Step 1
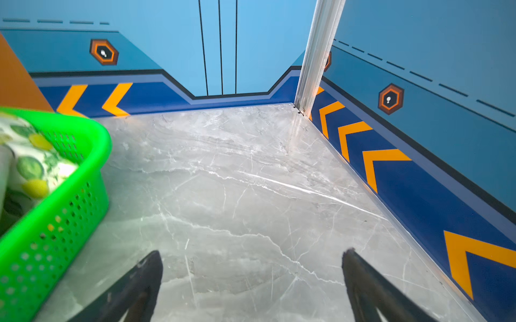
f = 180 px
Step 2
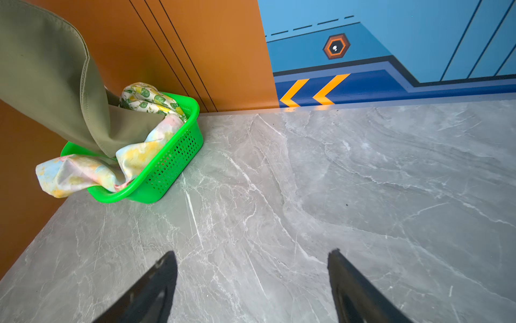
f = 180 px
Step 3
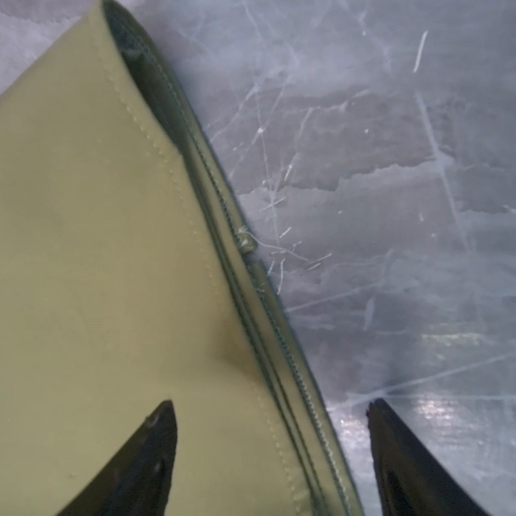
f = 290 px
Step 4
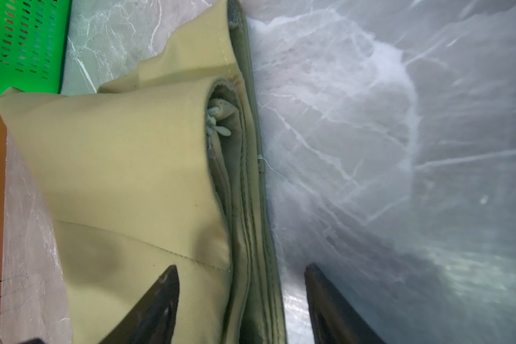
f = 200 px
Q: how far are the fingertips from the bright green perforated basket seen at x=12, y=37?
353 mm
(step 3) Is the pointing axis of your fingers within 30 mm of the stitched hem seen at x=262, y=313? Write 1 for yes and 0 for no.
1
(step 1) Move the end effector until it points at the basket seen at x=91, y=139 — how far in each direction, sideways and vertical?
176 mm to the left, then 11 mm up
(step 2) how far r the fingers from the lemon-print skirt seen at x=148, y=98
438 mm
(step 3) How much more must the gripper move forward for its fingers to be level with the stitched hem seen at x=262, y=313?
27 mm
